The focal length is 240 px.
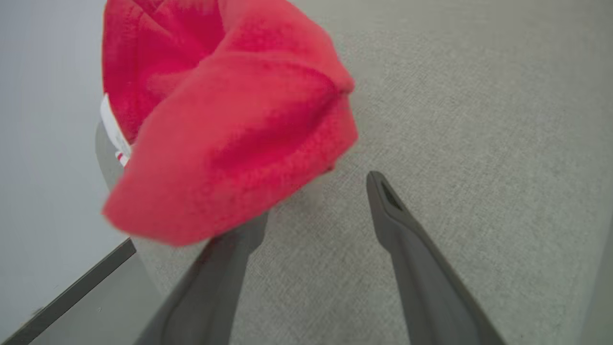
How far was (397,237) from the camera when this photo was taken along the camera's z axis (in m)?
0.075

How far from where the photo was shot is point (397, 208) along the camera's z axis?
0.082 m
